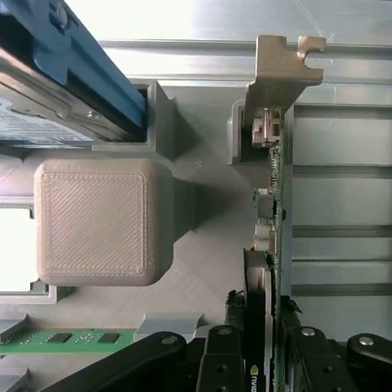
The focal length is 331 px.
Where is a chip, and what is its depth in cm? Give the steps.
Location: (2, 248)
Endpoints: (7, 208), (7, 292)
Apparent size = 292 − 208 = 84 px
Actual size ≈ 5.0 cm
Distance from the camera = focal length × actual size / apparent size = 331 × 5.0 / 84 = 19.7 cm
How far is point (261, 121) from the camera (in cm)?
14.3
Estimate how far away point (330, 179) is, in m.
0.222
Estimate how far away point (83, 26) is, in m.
0.101
